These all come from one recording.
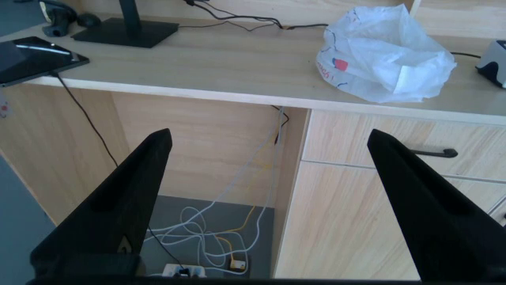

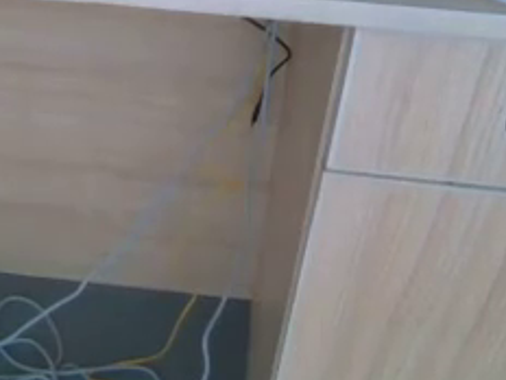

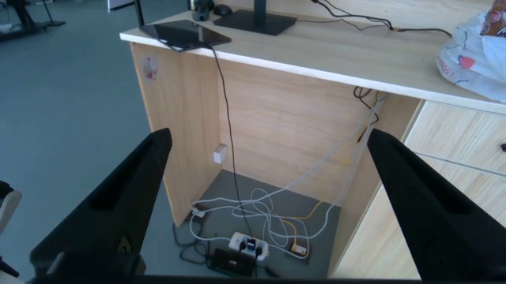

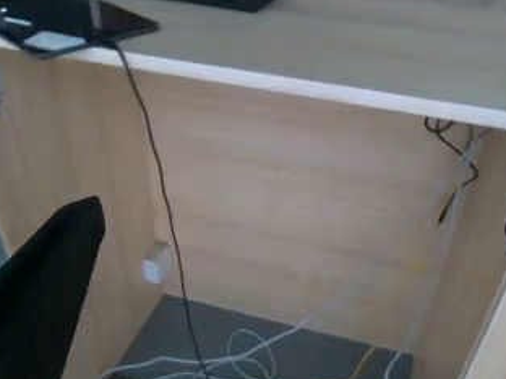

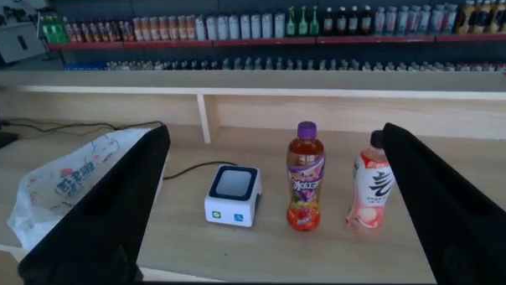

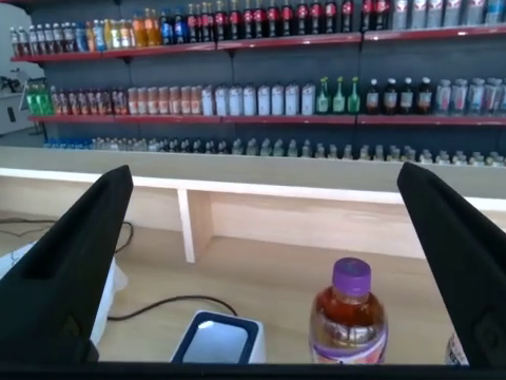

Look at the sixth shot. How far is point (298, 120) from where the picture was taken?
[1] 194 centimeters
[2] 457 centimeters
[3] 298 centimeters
1

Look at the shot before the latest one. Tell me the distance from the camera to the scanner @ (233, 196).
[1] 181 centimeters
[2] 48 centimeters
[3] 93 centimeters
2

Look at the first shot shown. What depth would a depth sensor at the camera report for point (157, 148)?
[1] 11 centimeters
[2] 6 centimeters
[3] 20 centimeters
1

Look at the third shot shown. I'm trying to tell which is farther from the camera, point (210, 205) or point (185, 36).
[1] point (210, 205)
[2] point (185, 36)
1

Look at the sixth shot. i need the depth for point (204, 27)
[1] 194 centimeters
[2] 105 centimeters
1

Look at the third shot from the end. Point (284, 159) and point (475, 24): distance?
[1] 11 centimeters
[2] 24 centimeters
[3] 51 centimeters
3

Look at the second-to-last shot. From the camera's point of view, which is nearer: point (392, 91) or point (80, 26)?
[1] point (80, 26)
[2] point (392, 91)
2

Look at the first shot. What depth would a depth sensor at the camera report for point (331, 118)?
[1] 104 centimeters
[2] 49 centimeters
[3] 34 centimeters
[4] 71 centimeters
2

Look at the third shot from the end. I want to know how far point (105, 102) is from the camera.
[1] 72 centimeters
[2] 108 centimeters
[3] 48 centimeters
2

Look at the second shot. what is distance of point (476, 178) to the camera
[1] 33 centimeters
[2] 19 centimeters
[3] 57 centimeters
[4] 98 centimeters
3

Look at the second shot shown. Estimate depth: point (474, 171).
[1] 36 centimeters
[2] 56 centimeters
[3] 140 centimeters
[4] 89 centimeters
2

